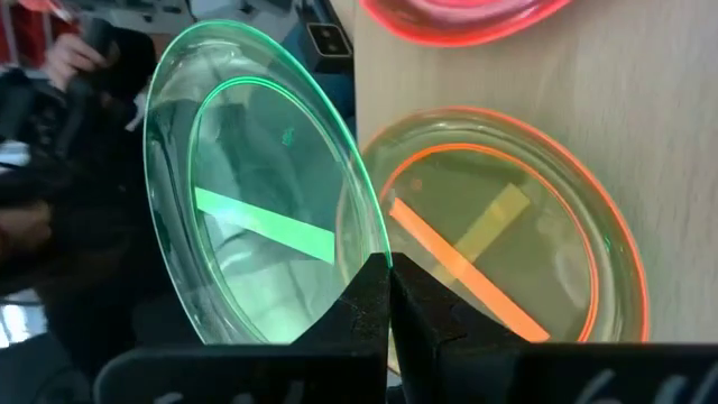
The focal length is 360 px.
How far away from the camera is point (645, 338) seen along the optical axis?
132 millimetres

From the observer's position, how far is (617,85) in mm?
129

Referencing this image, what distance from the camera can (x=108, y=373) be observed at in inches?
1.35

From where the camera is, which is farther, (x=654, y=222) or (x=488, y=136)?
(x=488, y=136)

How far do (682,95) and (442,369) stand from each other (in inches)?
4.95

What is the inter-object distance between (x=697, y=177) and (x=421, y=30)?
0.116m

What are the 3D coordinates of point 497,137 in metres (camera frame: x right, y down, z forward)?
(0.064, -0.030, 0.163)

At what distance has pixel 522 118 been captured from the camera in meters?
0.156

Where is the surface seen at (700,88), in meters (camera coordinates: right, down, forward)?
(0.110, -0.037, 0.114)

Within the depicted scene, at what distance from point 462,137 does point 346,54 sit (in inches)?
10.62

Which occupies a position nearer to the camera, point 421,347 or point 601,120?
point 421,347

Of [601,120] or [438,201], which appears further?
[438,201]

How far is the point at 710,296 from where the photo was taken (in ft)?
0.401

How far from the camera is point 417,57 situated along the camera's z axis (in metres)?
0.188

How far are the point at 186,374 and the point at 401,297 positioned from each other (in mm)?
56

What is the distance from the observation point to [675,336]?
13.1 cm

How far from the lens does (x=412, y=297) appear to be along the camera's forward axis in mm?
76
